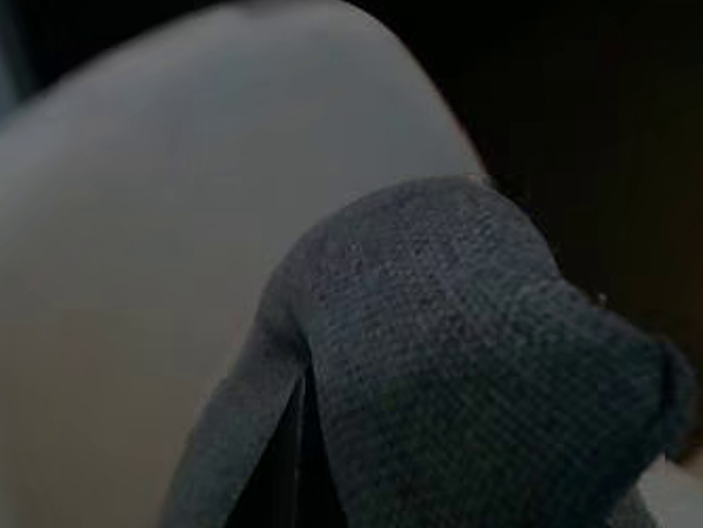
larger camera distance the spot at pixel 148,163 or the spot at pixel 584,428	spot at pixel 148,163
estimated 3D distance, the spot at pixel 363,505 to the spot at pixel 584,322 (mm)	23
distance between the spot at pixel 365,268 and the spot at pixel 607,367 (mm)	27
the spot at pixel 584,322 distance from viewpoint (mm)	65
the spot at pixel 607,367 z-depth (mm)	63
